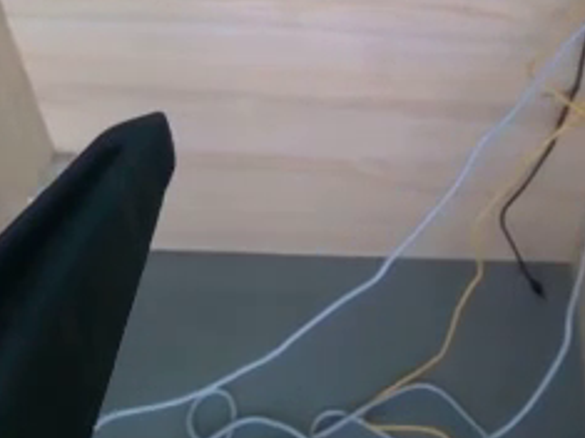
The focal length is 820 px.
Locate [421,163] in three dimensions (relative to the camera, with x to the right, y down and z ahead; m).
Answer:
(0.168, -0.070, 1.070)

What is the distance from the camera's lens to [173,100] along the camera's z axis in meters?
1.056

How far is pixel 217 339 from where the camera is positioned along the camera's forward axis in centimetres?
116.5

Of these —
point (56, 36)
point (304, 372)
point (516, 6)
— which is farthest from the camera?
point (304, 372)

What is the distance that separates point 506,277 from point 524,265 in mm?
33

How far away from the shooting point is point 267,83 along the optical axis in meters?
1.005

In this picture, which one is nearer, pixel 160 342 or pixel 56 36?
pixel 56 36

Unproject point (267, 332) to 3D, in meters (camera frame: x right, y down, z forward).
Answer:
(-0.028, 0.153, 1.163)

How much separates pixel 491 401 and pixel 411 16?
50.8 cm

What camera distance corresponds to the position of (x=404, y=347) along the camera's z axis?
44.47 inches

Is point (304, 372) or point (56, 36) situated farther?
point (304, 372)

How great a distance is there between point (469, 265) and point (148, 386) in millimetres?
461

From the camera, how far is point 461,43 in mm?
923

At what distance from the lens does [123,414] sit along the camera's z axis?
3.648 feet

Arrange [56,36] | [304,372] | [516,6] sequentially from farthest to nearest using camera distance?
[304,372] > [56,36] > [516,6]

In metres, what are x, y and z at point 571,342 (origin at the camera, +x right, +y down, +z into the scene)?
(0.379, 0.170, 1.107)

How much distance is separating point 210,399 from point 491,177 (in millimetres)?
459

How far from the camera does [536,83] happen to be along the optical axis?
0.941m

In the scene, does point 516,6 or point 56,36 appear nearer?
point 516,6

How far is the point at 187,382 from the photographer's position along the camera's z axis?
1.134 meters

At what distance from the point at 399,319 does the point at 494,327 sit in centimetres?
13.0

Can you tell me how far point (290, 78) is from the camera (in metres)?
0.994

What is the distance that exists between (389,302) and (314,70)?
0.361 m
